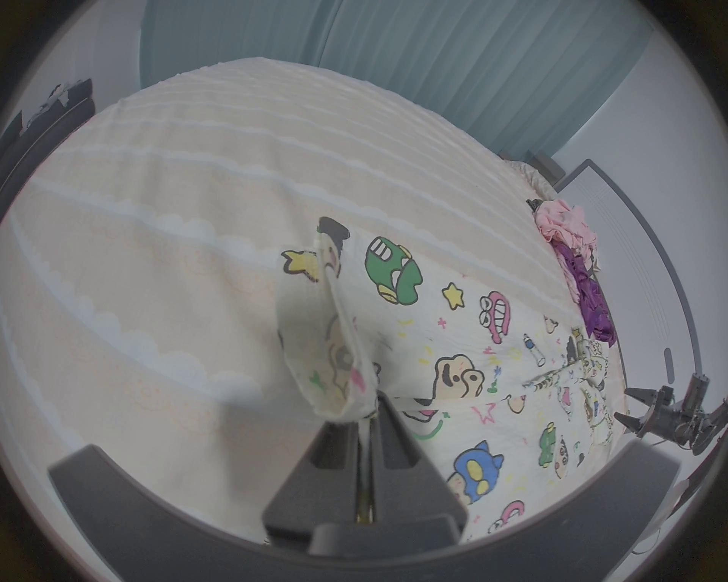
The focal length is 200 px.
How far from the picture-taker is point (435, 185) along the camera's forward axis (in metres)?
0.245

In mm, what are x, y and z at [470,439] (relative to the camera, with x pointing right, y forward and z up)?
(70, 99, -96)

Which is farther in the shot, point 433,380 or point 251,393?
point 433,380

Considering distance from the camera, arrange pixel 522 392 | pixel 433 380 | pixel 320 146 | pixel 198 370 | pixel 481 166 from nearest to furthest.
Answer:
pixel 198 370 → pixel 433 380 → pixel 522 392 → pixel 320 146 → pixel 481 166

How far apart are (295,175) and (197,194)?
0.083m

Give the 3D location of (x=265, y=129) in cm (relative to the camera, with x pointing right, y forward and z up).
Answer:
(-11.5, 17.8, 19.2)

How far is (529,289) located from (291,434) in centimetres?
31.1

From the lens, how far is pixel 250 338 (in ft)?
0.298

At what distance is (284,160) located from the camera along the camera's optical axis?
0.160 meters

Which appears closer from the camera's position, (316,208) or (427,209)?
(316,208)

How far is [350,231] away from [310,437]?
132mm

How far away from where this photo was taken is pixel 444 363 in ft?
0.377

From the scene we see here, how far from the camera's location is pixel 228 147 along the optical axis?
14.4 centimetres

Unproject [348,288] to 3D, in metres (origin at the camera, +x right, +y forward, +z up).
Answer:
(-0.008, 0.112, 0.001)

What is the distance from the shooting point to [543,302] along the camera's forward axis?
228mm

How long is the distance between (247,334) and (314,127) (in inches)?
10.66

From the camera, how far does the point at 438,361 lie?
0.114 m

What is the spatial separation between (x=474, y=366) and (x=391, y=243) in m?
0.107

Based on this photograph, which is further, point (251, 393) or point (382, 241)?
point (382, 241)

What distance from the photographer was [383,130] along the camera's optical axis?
290 millimetres

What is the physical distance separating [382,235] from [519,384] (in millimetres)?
175

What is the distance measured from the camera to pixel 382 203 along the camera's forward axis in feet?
0.584

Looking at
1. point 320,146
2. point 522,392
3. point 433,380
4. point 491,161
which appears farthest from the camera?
point 491,161
